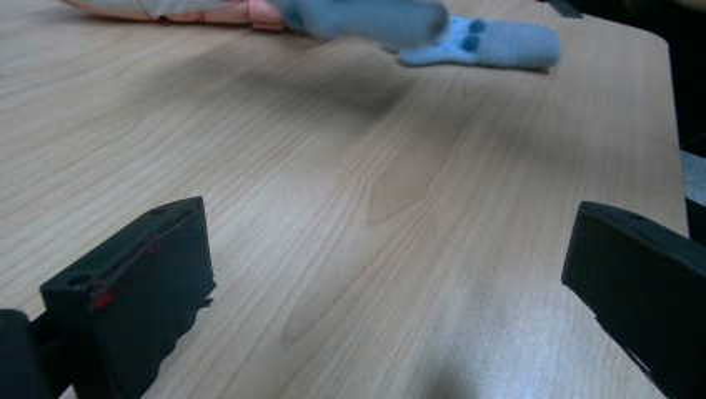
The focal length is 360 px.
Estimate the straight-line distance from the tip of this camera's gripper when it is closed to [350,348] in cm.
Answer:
4.3

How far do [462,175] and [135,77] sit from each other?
0.19m

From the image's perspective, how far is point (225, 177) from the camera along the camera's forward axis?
0.16 m

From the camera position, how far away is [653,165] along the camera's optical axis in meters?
0.20

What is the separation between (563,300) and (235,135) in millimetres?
163

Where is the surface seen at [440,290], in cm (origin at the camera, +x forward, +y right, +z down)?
(13.3, 3.3, 3.4)

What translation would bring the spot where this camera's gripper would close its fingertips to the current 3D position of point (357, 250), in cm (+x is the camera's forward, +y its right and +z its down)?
(2.9, -0.8, 1.3)

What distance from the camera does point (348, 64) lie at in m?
0.25

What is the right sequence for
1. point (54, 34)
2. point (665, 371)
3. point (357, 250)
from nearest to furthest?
point (665, 371), point (357, 250), point (54, 34)

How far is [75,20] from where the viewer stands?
253 millimetres

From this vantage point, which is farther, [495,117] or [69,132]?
[495,117]

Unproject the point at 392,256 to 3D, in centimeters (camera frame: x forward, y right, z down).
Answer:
(14.1, 1.6, 2.3)

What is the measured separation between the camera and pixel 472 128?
0.21m

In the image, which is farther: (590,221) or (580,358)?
(580,358)

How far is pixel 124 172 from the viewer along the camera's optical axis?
0.16 m

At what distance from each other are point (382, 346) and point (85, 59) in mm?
243

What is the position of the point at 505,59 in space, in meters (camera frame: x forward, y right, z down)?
(0.261, 0.112, -0.102)

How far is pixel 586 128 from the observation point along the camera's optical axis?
22.0 cm

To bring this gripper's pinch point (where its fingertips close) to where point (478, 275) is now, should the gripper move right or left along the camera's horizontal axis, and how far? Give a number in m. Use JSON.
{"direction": "right", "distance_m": 0.038}

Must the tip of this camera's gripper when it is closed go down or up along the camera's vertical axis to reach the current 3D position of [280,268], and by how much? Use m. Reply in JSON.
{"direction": "down", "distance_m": 0.019}

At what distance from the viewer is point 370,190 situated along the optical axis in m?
0.17

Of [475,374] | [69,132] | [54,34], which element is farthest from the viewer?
[54,34]

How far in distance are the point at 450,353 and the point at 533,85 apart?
21.2 centimetres

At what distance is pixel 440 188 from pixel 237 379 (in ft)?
0.38

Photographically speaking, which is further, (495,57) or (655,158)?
(495,57)

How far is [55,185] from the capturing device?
150mm

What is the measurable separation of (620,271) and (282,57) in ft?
0.75
